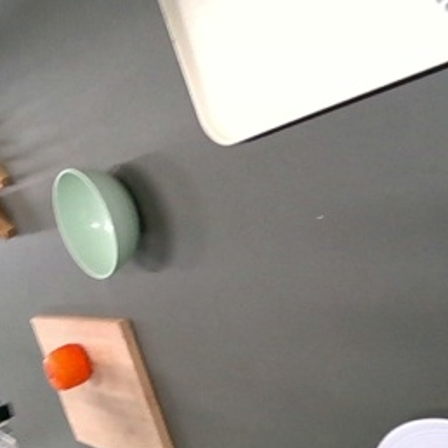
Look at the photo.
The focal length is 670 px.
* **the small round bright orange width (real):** 0.07m.
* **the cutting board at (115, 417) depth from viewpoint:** 1.04m.
